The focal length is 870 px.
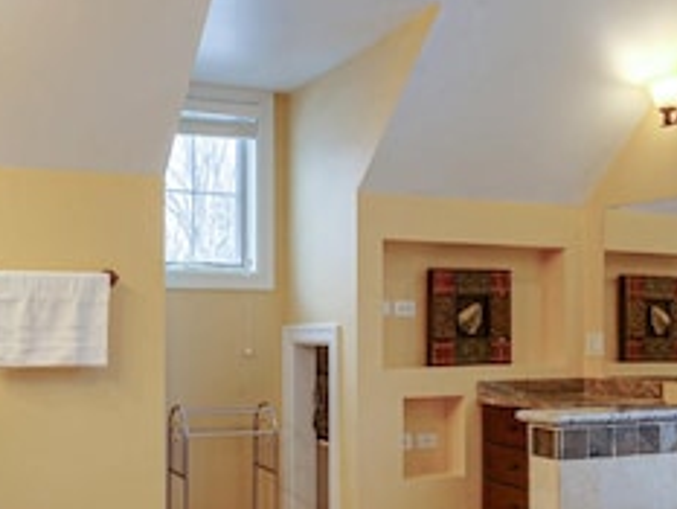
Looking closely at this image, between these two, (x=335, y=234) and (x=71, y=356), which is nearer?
(x=71, y=356)

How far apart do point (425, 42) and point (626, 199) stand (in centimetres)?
133

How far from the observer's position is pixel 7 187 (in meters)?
3.11

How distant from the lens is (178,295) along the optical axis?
4085 mm

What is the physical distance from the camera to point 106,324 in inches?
124

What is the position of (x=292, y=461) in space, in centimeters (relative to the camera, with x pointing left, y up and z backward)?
(24, -101, -417)

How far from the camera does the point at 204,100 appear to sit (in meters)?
4.20

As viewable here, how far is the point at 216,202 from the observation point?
4261 mm

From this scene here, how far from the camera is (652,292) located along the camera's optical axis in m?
3.93

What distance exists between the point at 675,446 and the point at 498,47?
5.33 feet

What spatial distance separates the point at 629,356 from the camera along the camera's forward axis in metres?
4.01

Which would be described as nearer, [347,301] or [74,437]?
[74,437]

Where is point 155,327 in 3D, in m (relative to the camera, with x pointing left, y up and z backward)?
(0.73, -0.29, -3.33)

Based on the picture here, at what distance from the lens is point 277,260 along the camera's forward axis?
14.2ft

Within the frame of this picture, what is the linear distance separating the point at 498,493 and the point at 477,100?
5.46 feet

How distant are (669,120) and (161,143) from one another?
2150 mm

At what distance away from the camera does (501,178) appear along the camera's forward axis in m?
4.02

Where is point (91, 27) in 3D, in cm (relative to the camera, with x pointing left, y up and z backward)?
(83, 74, -286)

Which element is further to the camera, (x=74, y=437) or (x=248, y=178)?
(x=248, y=178)

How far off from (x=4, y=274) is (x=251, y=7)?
1.34 meters

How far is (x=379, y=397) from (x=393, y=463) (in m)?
0.31
